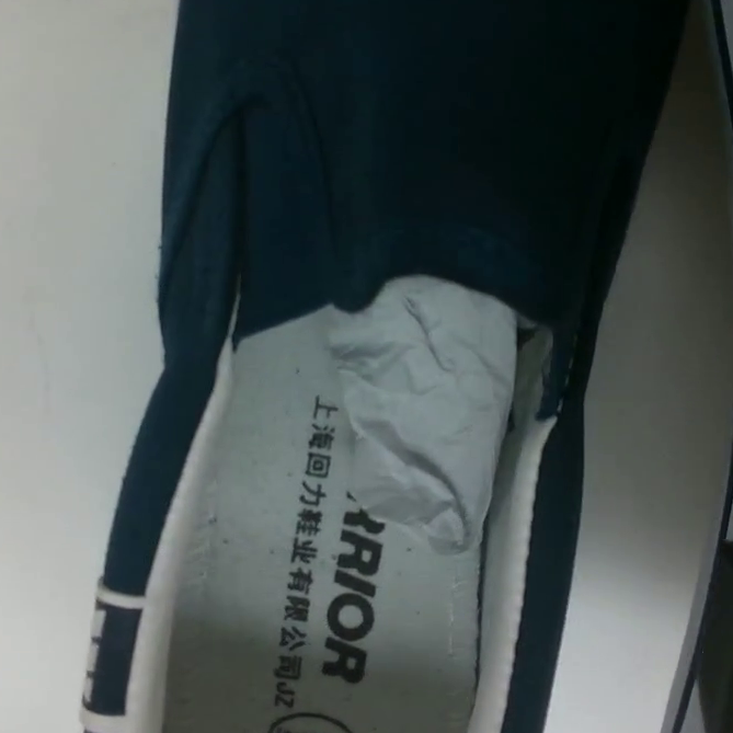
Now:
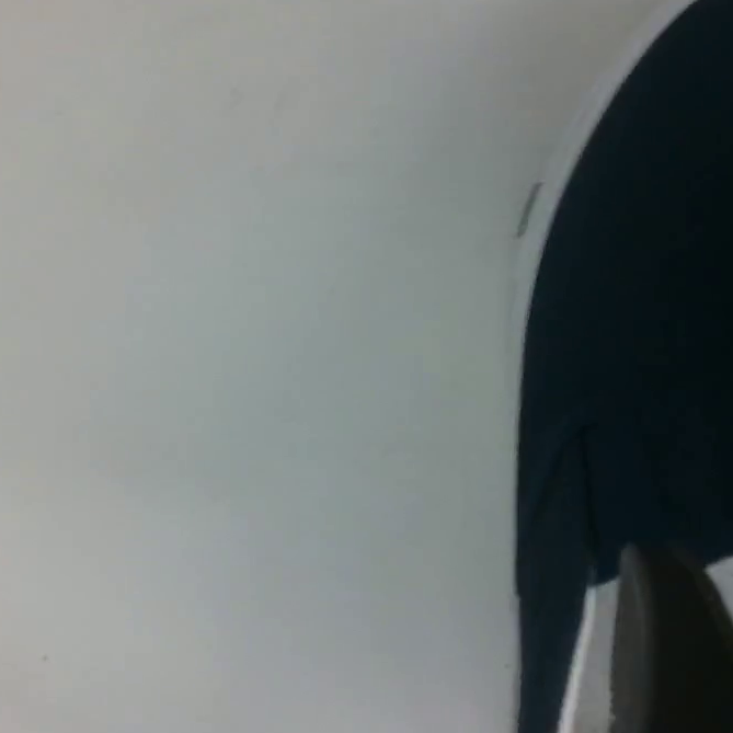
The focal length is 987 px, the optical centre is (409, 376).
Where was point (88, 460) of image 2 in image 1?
out of view
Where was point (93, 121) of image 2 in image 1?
out of view
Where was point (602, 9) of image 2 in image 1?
out of view
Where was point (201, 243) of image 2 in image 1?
out of view
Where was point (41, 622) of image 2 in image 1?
out of view
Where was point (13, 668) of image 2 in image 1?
out of view
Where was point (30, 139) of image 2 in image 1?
out of view
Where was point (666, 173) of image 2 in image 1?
out of view
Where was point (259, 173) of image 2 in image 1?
out of view
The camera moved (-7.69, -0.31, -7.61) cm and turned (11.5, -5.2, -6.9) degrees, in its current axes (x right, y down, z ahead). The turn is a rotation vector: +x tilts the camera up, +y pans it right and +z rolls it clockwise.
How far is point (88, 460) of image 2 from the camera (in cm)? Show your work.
Same point in image 1: out of view, so can't triangulate
Depth by eye ≈ 30.5 cm
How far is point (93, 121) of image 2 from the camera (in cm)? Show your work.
Same point in image 1: out of view, so can't triangulate
Depth by eye ≈ 31.6 cm
